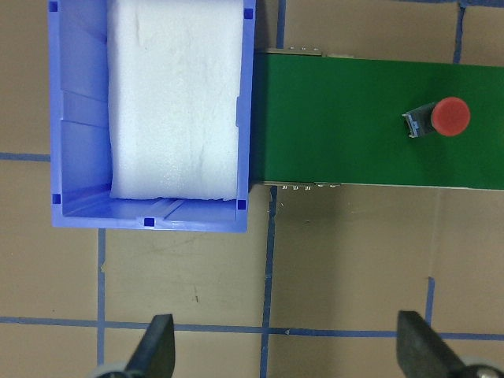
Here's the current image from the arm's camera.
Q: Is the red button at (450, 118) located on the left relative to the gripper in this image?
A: No.
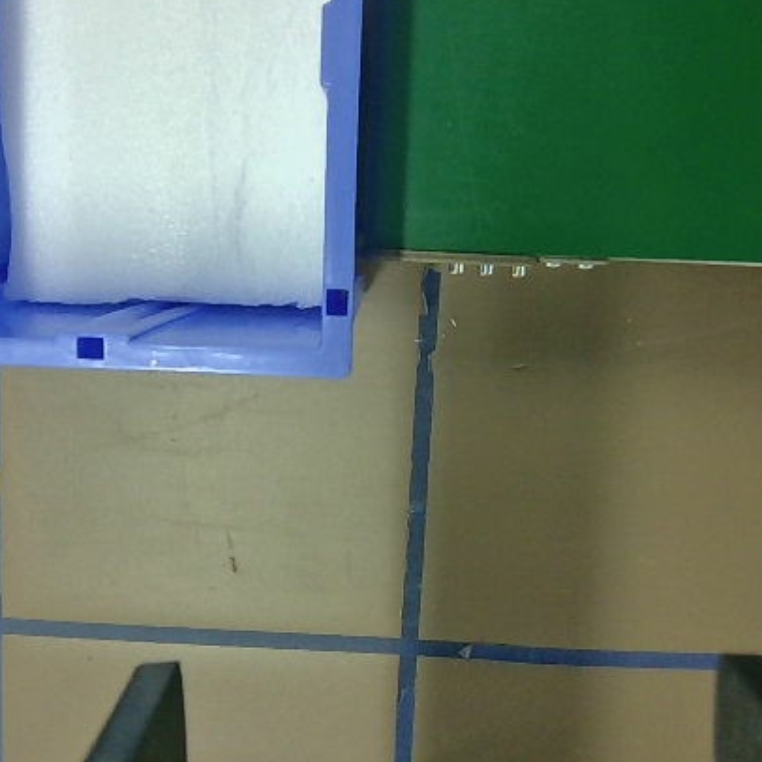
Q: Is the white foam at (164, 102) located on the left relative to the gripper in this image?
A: Yes.
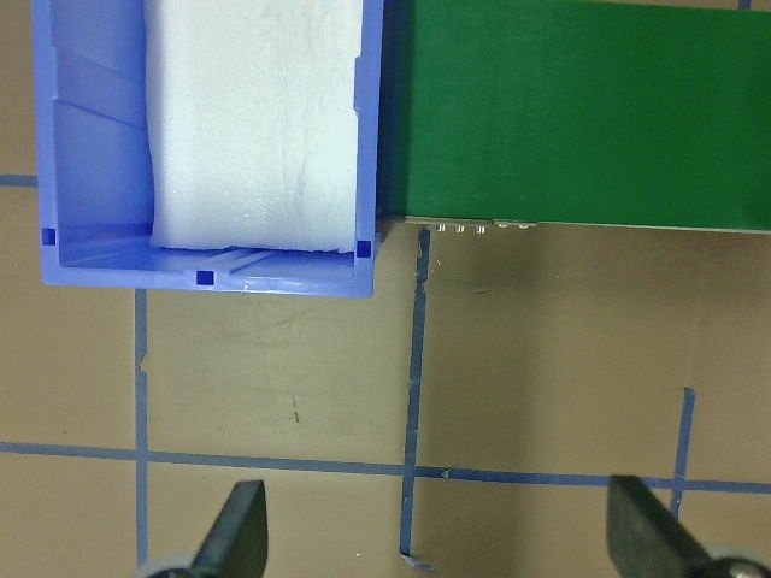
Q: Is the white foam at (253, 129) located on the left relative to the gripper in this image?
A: Yes.
